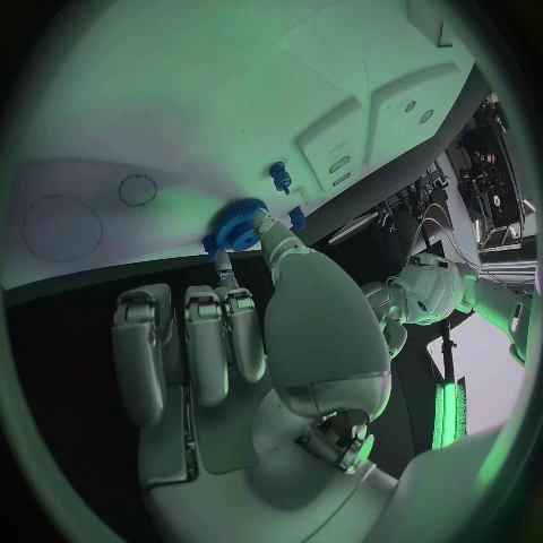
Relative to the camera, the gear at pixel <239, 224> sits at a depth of 139 mm.
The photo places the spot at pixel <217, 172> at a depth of 90 mm.
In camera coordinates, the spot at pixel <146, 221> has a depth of 88 mm.
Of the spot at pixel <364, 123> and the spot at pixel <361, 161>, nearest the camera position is the spot at pixel <364, 123>.
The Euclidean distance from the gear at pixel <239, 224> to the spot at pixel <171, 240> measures 68 mm.
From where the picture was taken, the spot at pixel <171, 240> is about 129 mm away.
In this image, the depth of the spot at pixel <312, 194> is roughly 186 mm.
